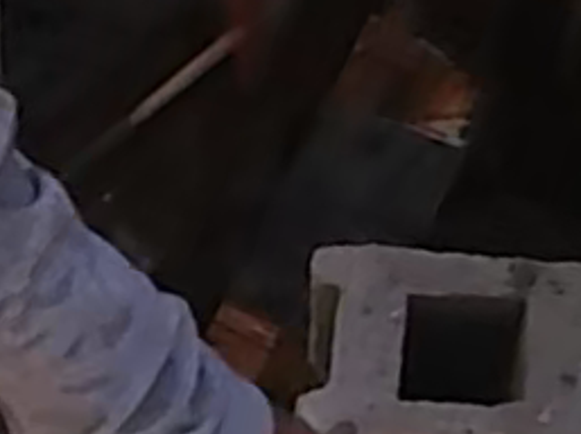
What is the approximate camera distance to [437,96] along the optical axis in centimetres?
136.1

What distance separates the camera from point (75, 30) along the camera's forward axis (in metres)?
1.616

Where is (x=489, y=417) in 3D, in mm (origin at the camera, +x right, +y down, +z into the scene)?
(112, 113, 717)

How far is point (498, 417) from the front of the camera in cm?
71.8

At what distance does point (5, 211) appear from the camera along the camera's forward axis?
41.3 cm

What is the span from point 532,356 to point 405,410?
8.2cm

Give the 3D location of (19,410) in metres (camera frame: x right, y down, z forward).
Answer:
(-0.093, 0.067, 0.450)

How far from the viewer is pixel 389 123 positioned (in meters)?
1.383

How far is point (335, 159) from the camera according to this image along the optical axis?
4.663 ft

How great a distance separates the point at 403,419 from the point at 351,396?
3.2 cm

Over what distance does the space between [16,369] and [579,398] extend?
1.287 feet

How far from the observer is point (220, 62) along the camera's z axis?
1614 millimetres

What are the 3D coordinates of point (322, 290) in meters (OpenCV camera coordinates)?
(0.019, 0.044, 0.763)

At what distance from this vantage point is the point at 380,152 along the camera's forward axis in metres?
1.406

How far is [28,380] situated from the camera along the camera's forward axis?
0.435 metres
